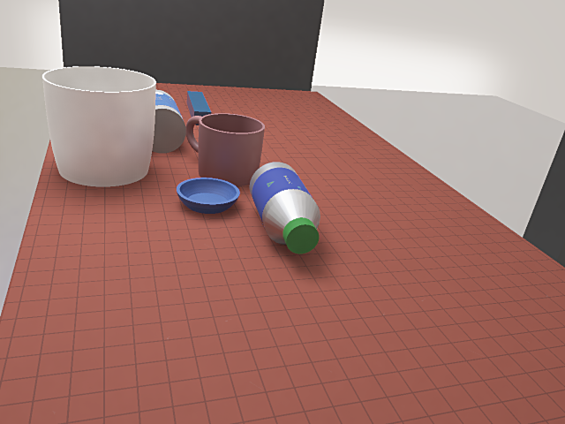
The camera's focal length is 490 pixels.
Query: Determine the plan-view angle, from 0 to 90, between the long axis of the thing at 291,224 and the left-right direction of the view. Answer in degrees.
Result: 76°.
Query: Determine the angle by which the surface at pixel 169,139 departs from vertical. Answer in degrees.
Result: 0°.
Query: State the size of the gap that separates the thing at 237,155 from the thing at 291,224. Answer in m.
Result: 0.05 metres.
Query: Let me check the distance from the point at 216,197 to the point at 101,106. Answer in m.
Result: 0.15 metres.
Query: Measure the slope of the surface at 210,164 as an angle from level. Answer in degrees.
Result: 87°.
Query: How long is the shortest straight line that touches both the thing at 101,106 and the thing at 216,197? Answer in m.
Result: 0.06 metres.
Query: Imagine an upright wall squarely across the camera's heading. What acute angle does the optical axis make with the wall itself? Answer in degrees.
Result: 64°.
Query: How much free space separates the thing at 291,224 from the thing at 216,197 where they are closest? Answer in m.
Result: 0.01 metres.
